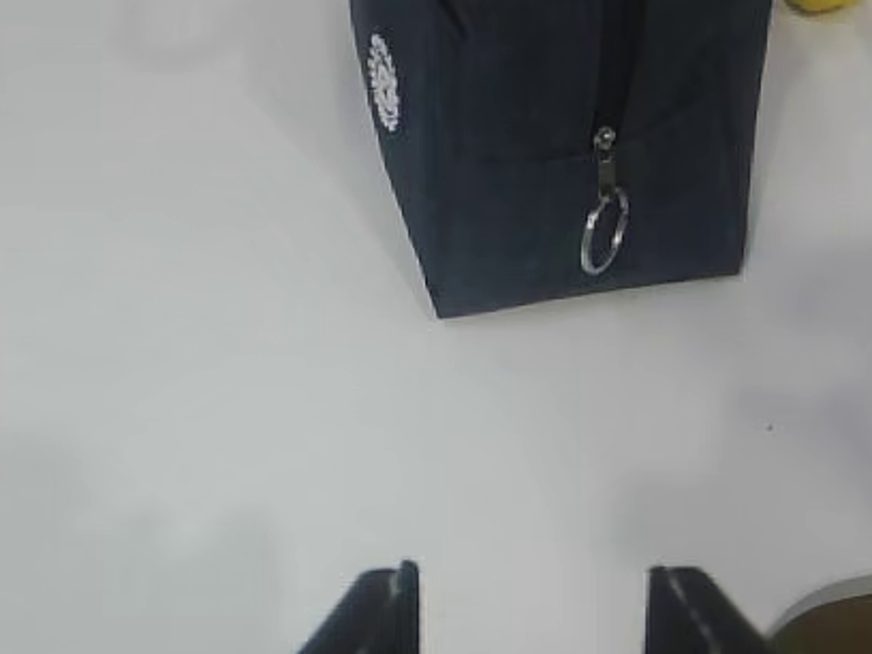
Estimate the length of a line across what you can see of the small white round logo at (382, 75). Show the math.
True size ≈ 3.6 cm
Endpoints: (376, 34), (392, 131)
Apparent size = sqrt((392 - 376)^2 + (131 - 34)^2) = 98 px
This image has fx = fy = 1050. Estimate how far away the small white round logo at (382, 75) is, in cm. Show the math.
Depth = focal length * true size / apparent size = 1050 * 3.6 / 98 = 38.6 cm
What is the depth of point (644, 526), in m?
0.391
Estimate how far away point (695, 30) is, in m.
0.354
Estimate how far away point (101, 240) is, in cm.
44.6
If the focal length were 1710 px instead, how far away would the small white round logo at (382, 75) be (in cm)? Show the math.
Depth = focal length * true size / apparent size = 1710 * 3.6 / 98 = 62.8 cm
